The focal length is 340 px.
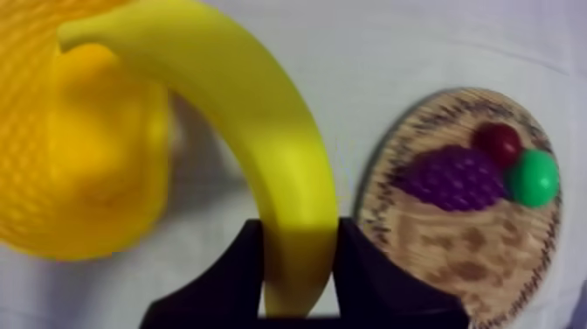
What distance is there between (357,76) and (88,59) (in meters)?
0.28

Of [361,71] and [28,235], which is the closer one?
[28,235]

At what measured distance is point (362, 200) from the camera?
0.33m

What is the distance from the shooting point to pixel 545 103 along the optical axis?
0.38 m

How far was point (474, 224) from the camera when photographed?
361mm

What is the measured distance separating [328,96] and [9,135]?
0.32 metres

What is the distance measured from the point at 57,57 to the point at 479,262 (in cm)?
53.7

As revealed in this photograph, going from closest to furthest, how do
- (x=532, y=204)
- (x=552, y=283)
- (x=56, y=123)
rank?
1. (x=56, y=123)
2. (x=532, y=204)
3. (x=552, y=283)

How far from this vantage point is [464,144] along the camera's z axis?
13.65 inches

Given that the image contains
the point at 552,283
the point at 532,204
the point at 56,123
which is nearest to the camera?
the point at 56,123

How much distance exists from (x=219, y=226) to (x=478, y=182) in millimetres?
262

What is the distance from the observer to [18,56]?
0.771 feet

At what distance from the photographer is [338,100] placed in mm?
338

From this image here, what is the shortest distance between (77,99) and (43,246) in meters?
0.15

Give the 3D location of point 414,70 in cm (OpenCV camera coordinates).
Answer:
(13.4, -10.7, 34.7)

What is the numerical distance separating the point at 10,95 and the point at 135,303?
9.86 inches

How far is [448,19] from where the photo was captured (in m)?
0.35

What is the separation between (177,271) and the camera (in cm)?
32.0

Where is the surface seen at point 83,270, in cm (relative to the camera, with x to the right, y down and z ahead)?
(-23.0, 11.3, 30.6)

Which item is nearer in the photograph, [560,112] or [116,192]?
[116,192]

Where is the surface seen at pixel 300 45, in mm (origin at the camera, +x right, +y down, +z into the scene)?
(8, -125, 331)

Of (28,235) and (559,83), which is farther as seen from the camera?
(559,83)

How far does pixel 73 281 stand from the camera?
11.94 inches
